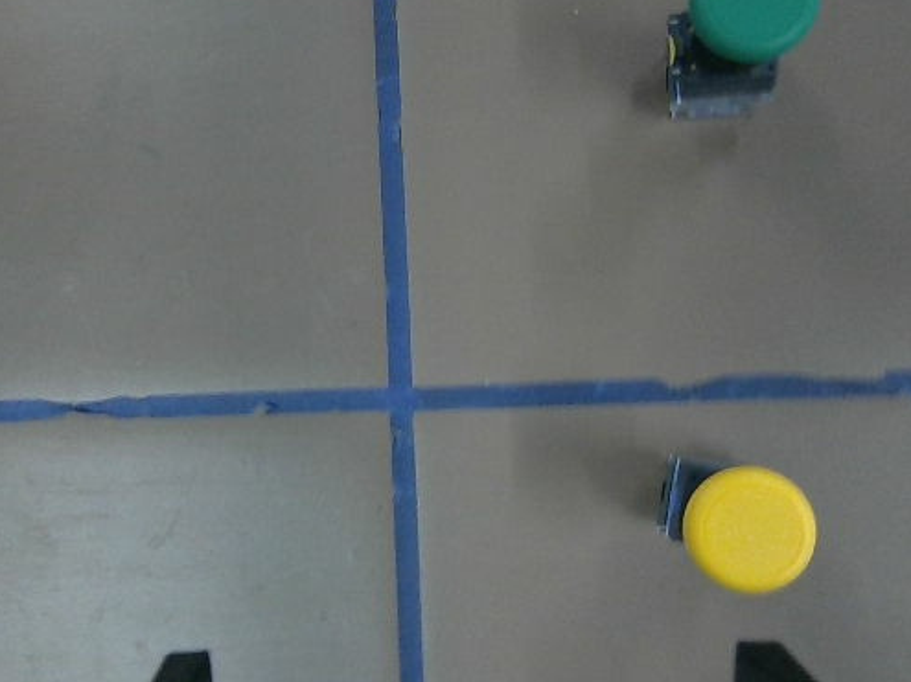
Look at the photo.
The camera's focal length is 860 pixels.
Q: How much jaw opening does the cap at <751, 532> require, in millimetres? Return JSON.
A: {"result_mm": 39}
